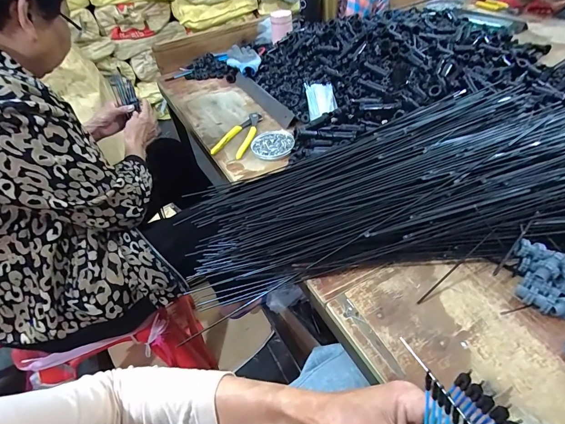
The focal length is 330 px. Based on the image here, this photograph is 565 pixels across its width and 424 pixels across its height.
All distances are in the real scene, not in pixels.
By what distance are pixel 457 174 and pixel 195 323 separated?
3.342ft

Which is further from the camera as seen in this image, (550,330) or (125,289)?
(125,289)

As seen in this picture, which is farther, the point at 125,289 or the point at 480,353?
the point at 125,289

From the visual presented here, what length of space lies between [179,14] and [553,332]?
208.3 cm

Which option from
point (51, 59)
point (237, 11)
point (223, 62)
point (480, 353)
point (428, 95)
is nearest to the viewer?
point (480, 353)

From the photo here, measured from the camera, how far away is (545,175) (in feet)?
1.466

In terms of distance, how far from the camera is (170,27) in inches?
74.59

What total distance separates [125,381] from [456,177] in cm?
48.6

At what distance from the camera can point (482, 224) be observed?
1.458 ft

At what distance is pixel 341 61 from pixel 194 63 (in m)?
0.462

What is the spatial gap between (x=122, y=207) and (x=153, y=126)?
306 millimetres

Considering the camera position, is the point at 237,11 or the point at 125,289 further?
the point at 237,11

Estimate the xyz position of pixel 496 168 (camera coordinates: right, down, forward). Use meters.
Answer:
(0.300, -0.060, 0.469)

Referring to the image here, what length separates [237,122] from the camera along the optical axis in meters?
0.774

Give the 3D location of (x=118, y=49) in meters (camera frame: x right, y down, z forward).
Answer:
(-0.918, -0.906, 1.867)

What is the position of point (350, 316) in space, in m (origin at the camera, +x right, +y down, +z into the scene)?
(0.086, 0.132, 0.421)

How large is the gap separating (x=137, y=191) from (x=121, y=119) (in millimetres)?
357

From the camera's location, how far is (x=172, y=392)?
1.113ft

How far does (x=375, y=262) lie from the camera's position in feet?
1.538

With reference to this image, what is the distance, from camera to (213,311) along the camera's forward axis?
121.0 centimetres

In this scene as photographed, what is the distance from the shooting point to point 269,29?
102.8 centimetres

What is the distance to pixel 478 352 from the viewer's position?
376mm

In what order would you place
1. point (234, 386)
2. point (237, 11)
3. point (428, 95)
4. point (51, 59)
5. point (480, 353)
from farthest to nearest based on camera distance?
point (237, 11) → point (428, 95) → point (51, 59) → point (480, 353) → point (234, 386)
